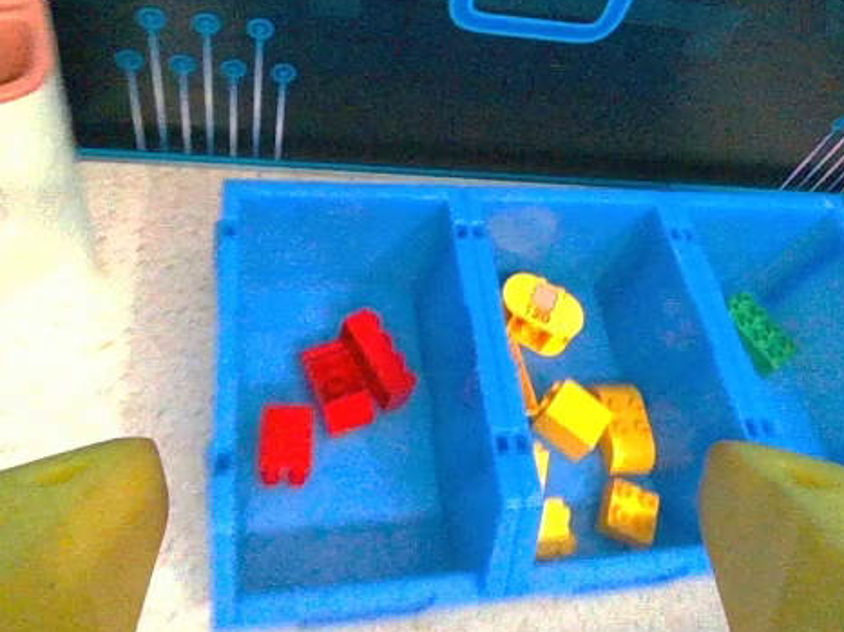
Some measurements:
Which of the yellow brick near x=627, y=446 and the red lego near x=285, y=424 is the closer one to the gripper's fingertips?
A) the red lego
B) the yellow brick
A)
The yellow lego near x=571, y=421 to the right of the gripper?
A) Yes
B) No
A)
